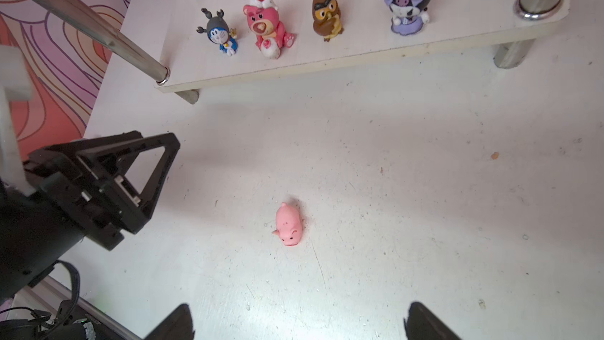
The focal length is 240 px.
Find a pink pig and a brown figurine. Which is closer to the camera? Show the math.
Pink pig: at (289, 225), depth ≈ 29.6 cm
Brown figurine: at (325, 5), depth ≈ 24.6 cm
Compare the depths: 24.6 < 29.6
Closer: brown figurine
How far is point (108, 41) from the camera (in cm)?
32.0
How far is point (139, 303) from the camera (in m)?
0.39
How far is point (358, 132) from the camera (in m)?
0.32
